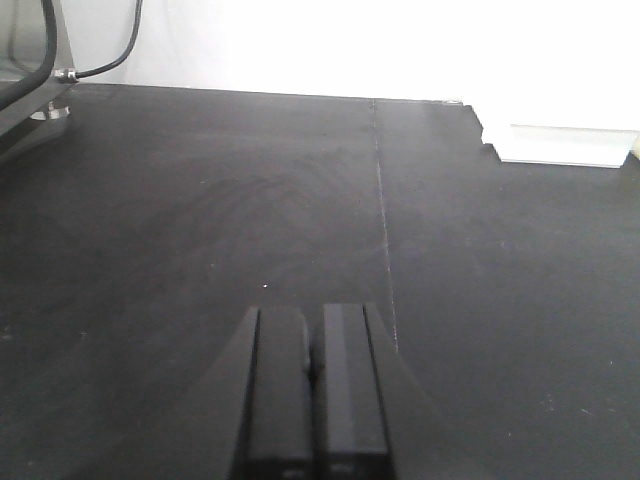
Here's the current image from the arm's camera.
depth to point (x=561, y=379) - 305 millimeters
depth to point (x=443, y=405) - 286 millimeters
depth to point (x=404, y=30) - 699 millimeters
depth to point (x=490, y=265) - 400 millimeters
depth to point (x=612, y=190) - 517 millimeters
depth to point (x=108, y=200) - 467 millimeters
